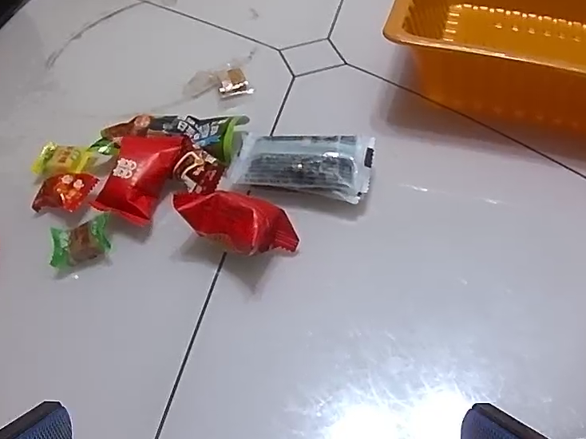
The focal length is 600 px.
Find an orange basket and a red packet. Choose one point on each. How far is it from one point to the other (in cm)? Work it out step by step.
Orange basket: at (513, 31), depth ≈ 46.4 cm
Red packet: at (136, 183), depth ≈ 37.4 cm
Gap across the image ≈ 33.6 cm
Depth gap = 46.4 − 37.4 = 9.0 cm
Straight-line distance = √(gap across the image² + depth gap²) = √(33.6² + 9.0²) = 34.8 cm
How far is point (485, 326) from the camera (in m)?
0.304
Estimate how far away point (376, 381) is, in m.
0.295
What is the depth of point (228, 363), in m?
0.314
